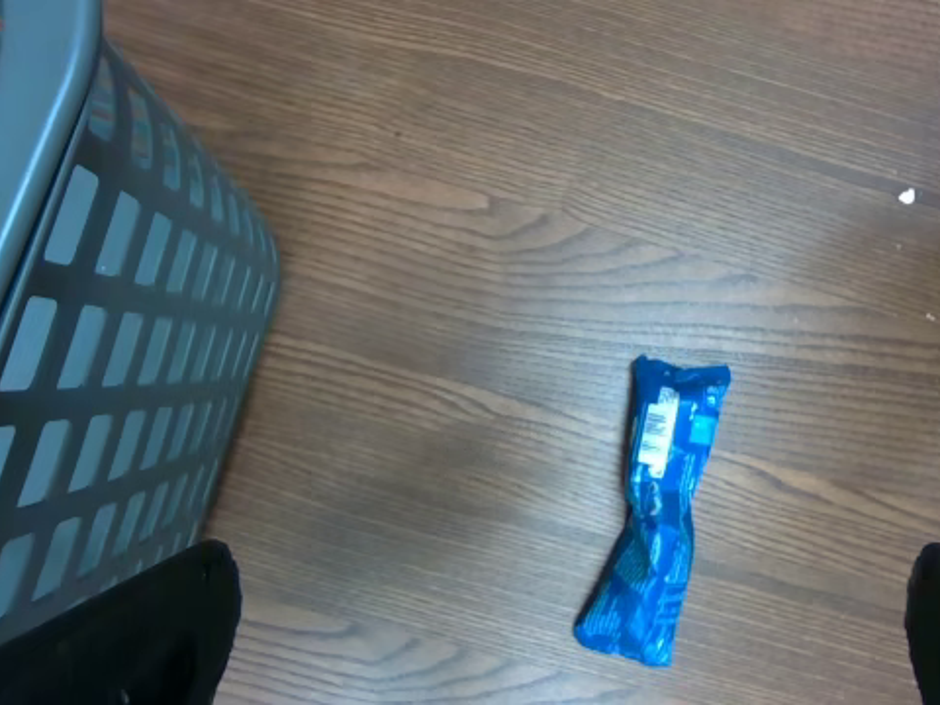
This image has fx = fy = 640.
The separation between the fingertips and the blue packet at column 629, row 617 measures 32 centimeters.
